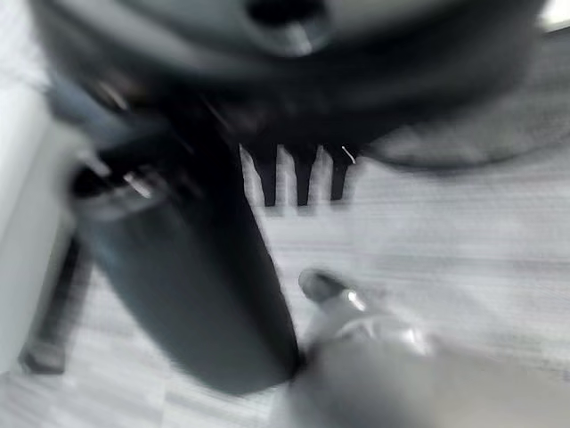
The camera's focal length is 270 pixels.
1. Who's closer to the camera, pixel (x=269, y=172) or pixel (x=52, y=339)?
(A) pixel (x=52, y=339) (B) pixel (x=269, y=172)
B
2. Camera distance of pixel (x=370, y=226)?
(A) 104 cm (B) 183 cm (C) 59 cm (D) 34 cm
C
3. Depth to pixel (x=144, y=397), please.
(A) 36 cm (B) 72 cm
B
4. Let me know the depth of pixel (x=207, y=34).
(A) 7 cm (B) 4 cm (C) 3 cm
B
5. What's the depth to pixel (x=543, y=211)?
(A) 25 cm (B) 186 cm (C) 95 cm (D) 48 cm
D
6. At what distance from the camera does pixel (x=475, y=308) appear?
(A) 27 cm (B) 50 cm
B
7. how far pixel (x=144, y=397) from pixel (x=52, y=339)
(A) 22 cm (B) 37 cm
B
